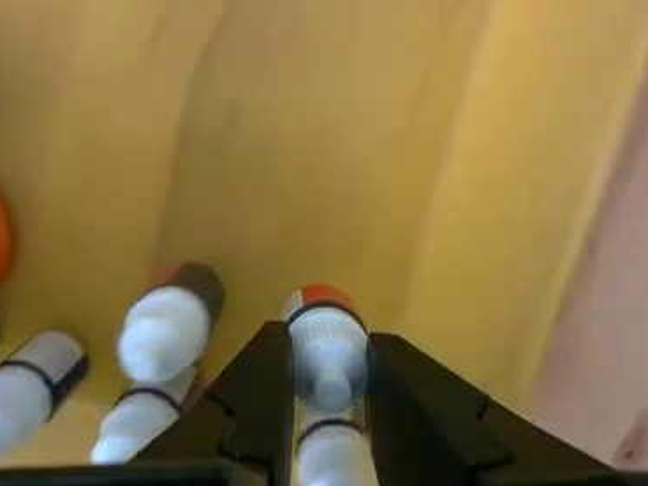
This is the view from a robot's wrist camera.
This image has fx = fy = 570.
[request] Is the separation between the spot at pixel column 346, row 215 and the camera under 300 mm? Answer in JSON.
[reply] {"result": true}
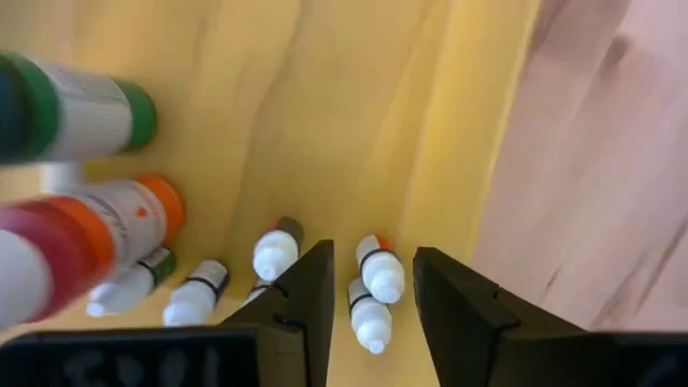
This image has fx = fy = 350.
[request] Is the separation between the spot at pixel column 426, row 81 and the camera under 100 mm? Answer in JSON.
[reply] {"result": false}
